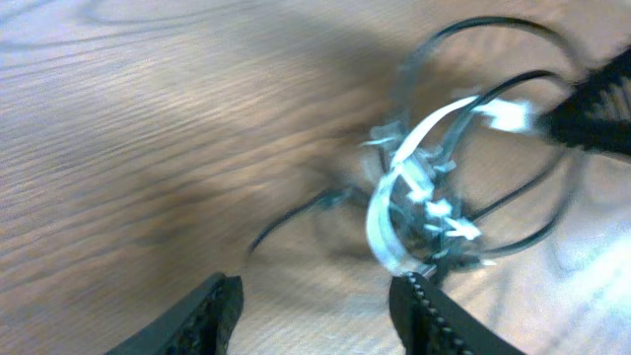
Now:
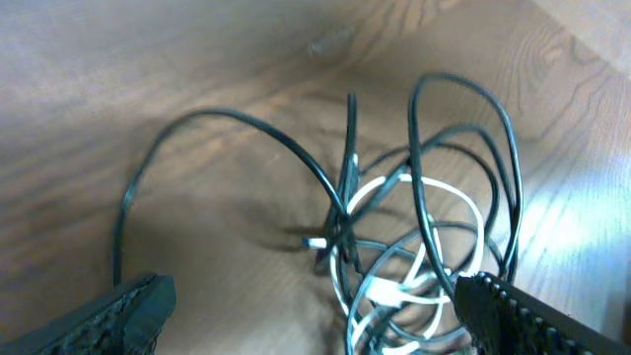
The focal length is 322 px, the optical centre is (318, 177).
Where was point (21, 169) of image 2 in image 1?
[168, 157]
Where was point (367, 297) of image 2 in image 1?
hidden
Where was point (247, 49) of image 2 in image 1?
[340, 68]
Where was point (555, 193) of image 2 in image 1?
out of view
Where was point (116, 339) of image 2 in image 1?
on the gripper
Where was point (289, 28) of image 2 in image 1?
[377, 49]
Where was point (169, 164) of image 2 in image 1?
[271, 162]
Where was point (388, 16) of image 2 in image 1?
[474, 37]
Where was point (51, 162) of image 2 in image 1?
[188, 154]
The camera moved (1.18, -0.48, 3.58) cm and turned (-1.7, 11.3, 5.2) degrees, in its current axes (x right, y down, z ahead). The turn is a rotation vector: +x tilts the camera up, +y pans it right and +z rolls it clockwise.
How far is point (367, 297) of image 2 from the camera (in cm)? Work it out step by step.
Match in image 1: hidden, so can't triangulate
Depth ≈ 23.4 cm
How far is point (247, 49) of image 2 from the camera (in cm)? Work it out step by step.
Match in image 1: (340, 68)
Lens distortion: small
Corrected for the turn = (340, 68) rotated by (1.7, -11.3, -5.2) degrees = (266, 58)
Shift in x = 266 - 247 = 19 px
Pixels from centre = 266 - 318 = -52 px
Depth = (focal length * move right - pixels from centre * move ahead) / shift = (322 * 1.18 - (-52) * 3.58) / 19 = (379.96 - (-186.16)) / 19 = 566.12 / 19 = 29.8 cm
